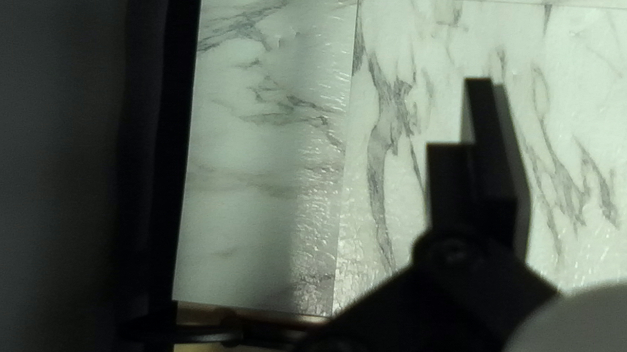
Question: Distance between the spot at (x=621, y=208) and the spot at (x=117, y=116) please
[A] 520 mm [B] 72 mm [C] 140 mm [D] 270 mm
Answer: [A]

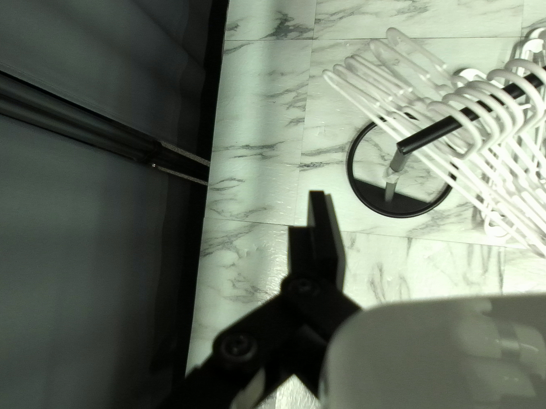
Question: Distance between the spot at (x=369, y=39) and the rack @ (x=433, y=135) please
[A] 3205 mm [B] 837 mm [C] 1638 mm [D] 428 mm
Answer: [D]

